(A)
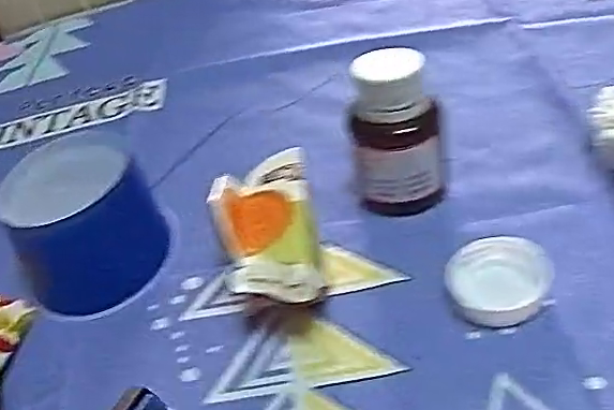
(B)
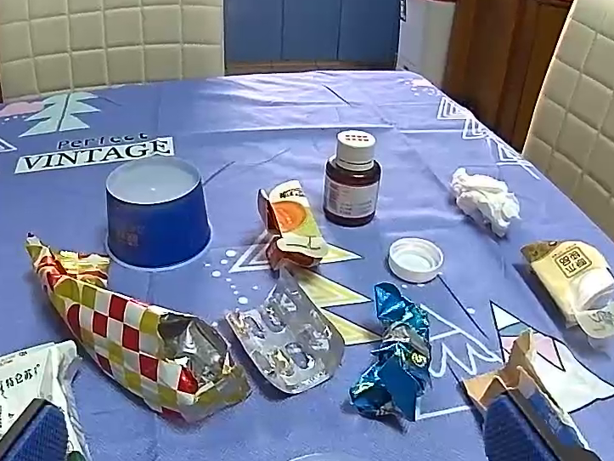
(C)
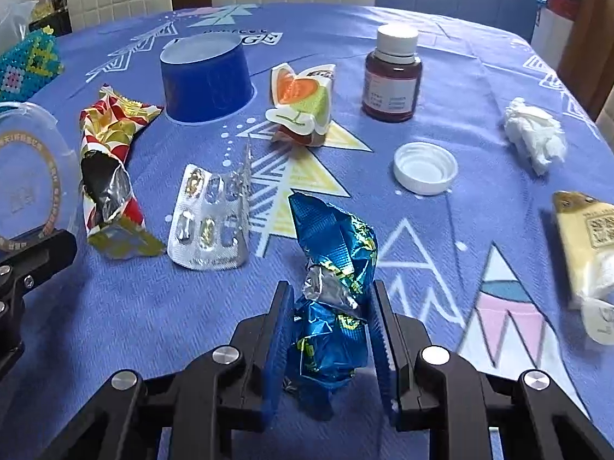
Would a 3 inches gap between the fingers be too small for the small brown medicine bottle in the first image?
no

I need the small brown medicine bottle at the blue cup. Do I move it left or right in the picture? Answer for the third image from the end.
left

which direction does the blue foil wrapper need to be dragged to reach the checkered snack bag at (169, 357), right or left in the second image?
left

